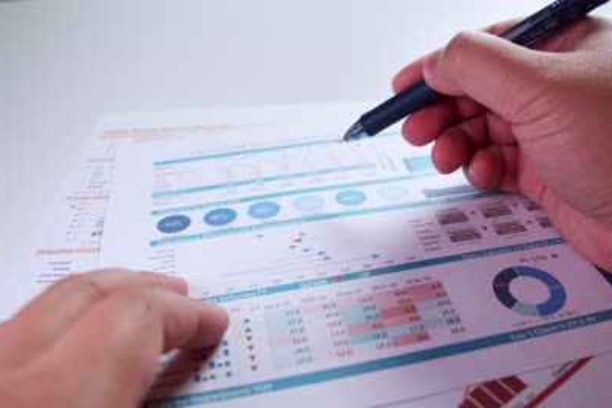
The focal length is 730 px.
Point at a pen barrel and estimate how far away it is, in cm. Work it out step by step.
Location: (397, 107)
Edge pixels: (363, 127), (431, 88)
Apparent span = √((431 − 363)² + (127 − 88)²) = 78 px
Actual span ≈ 3.2 cm
Distance = focal length × actual span / apparent span = 730 × 3.2 / 78 = 29.9 cm
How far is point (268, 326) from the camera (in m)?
0.23
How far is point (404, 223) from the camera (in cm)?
27.5
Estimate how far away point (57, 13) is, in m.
0.41
